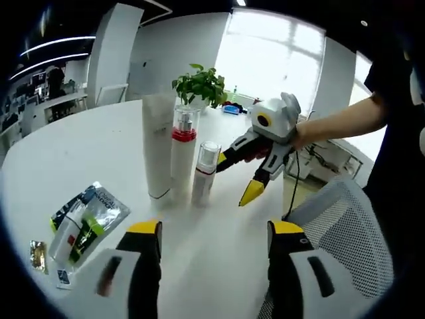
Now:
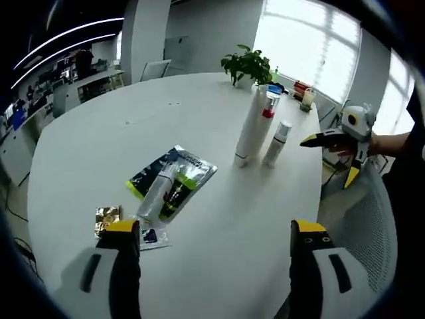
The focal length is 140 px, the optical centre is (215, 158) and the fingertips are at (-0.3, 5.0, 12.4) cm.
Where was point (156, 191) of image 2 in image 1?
[61, 234]
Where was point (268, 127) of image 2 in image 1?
[191, 155]
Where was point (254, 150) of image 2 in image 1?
[178, 186]
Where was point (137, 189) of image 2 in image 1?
[55, 227]
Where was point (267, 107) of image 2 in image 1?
[182, 126]
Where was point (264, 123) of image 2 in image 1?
[181, 149]
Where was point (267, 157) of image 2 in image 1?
[194, 195]
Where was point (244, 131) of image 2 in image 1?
[146, 163]
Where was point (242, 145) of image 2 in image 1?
[150, 182]
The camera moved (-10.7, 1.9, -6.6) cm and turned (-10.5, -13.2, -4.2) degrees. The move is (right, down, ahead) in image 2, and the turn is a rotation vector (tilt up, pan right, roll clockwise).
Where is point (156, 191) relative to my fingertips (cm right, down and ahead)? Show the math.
In image 1: (61, 234)
Lens distortion: too large to triangulate
Depth: about 20.9 cm
Right of the camera: about -9.5 cm
Down from the camera: about 5.3 cm
From the fingertips = (right, down, depth) - fingertips = (-9.5, 5.3, 20.9) - (-0.3, 5.0, 12.4) = (-9.2, 0.3, 8.5) cm
Would closing now pinch that exact spot? no
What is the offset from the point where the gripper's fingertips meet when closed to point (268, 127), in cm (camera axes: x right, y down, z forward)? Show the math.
In image 1: (191, 155)
Lens distortion: too large to triangulate
Depth: about 29.5 cm
Right of the camera: about 12.0 cm
Down from the camera: about -7.0 cm
From the fingertips = (right, down, depth) - fingertips = (12.0, -7.0, 29.5) - (-0.3, 5.0, 12.4) = (12.3, -12.0, 17.1) cm
Would closing now pinch that exact spot? no
